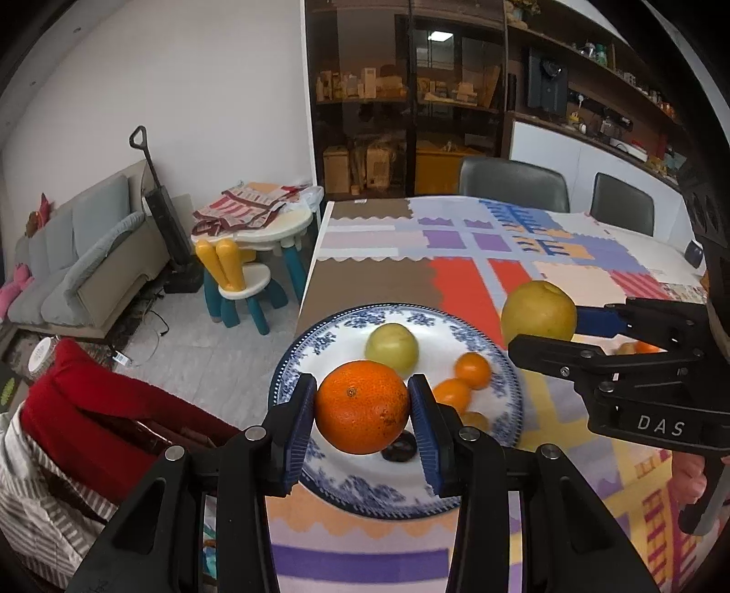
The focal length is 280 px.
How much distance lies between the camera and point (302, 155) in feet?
4.343

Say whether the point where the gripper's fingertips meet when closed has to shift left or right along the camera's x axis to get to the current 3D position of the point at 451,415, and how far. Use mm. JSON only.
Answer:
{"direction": "right", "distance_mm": 31}

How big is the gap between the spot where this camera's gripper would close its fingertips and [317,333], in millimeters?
152

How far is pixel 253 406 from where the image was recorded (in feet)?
3.281

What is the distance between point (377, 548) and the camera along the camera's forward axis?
0.458 ft

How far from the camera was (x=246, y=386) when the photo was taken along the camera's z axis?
107.0 centimetres

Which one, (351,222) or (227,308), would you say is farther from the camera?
(227,308)

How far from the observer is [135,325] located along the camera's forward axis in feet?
4.378

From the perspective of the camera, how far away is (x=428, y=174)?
1.101 m

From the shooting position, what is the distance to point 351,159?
116.0 centimetres

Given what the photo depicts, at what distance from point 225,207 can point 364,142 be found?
28.92 inches

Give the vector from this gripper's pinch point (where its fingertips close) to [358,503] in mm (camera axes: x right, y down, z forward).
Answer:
(-2, 92, 22)

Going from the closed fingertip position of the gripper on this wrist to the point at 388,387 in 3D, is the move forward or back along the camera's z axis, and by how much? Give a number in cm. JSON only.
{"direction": "back", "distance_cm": 2.3}

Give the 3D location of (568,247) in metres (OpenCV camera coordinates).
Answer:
(0.413, -0.127, 0.441)

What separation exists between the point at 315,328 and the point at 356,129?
3.808ft

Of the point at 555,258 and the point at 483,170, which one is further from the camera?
the point at 483,170

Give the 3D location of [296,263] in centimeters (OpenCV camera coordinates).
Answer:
(-28.4, -20.3, 118.0)

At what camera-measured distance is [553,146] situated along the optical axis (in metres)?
0.839

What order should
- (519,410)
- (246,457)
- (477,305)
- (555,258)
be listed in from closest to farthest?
(246,457), (519,410), (477,305), (555,258)

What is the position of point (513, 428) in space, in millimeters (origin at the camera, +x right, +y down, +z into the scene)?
(122, 95, 188)

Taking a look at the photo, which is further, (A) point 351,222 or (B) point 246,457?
(A) point 351,222

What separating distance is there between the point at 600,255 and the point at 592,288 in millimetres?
175

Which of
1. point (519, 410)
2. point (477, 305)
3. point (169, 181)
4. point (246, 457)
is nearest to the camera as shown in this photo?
point (246, 457)

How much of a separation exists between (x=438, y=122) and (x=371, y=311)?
1192 mm

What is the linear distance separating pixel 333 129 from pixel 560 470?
52.31 inches

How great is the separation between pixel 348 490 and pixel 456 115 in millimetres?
1410

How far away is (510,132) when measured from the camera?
0.863m
